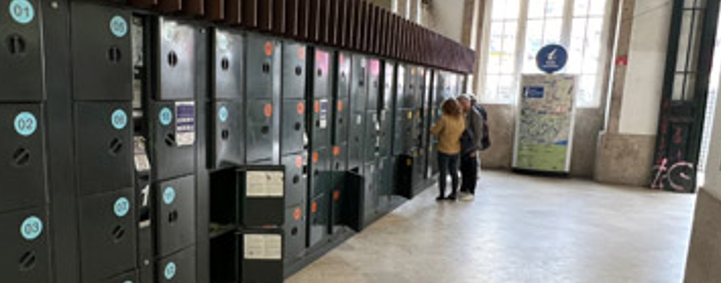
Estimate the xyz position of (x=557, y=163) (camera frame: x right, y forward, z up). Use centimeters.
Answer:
(354, 1033, -44)

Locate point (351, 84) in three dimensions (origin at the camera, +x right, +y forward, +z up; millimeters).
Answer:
(-119, 5002, 535)

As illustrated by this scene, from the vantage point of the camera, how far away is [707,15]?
30.6ft

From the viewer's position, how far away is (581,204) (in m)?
7.85

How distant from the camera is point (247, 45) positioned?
330 centimetres

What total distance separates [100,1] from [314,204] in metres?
2.71

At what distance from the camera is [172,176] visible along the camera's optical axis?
271 cm

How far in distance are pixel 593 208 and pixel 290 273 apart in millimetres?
5066

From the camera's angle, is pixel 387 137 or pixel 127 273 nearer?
pixel 127 273

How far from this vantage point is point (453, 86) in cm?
919

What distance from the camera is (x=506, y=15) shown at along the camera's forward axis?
36.3 feet

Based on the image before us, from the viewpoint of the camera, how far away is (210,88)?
118 inches

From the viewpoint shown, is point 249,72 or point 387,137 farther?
point 387,137

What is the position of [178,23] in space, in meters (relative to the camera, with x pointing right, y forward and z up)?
(-0.97, 2.66, 0.62)

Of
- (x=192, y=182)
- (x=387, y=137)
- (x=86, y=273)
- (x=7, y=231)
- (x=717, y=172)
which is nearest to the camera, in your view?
(x=7, y=231)

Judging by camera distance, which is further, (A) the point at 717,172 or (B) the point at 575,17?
(B) the point at 575,17

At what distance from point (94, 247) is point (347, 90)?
3.05m

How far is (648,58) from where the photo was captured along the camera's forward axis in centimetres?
980

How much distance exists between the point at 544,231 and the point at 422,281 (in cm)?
243

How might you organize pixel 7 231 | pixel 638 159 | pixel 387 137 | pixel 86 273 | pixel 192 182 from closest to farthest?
pixel 7 231 < pixel 86 273 < pixel 192 182 < pixel 387 137 < pixel 638 159

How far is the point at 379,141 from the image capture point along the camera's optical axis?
5963mm

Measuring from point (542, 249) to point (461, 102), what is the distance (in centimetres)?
274

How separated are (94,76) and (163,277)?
116 cm
